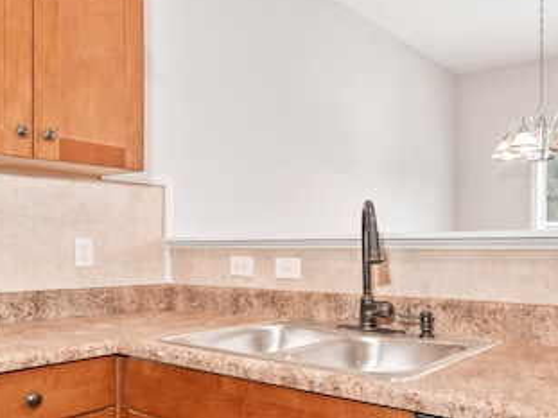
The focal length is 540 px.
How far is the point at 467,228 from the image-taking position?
4.98m

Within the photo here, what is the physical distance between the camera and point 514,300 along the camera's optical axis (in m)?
1.44

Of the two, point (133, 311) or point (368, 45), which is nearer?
point (133, 311)

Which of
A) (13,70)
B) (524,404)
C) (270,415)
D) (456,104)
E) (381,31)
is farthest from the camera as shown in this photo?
(456,104)

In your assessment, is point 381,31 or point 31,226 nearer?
point 31,226

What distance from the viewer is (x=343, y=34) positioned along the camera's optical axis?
3782 millimetres

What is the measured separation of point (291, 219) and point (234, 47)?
999 mm

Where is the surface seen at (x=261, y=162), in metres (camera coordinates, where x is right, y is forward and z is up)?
(-0.08, 3.03, 0.25)

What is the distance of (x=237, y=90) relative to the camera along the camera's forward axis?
291 cm

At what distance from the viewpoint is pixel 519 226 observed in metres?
4.60

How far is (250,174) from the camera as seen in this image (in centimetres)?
296

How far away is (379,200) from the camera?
411 centimetres

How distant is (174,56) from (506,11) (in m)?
2.50

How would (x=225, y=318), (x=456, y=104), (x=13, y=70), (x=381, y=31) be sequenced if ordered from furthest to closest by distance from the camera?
1. (x=456, y=104)
2. (x=381, y=31)
3. (x=225, y=318)
4. (x=13, y=70)

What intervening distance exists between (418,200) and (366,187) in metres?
0.84

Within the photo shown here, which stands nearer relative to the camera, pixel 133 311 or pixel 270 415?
pixel 270 415

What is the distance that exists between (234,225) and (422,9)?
2185 mm

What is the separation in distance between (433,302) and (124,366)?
0.91 m

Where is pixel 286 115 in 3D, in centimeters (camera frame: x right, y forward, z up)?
(6, 323, 54)

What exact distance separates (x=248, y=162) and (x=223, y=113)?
0.94 ft

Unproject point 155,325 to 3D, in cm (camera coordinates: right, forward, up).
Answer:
(-40, 187, -39)

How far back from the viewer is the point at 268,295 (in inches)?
79.8

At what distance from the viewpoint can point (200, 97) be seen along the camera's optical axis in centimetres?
269
